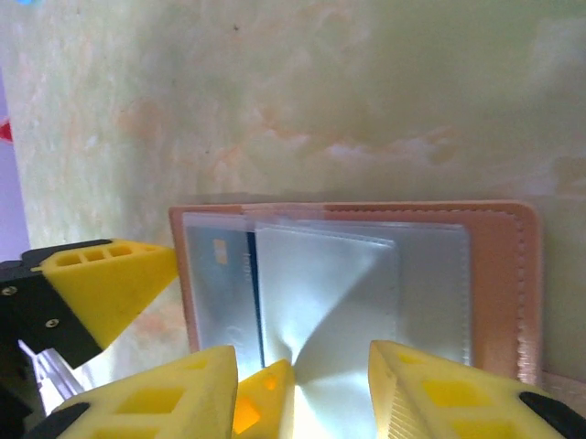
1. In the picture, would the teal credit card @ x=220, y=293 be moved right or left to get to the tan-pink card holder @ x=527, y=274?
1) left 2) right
2
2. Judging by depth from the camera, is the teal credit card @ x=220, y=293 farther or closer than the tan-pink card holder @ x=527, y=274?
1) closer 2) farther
2
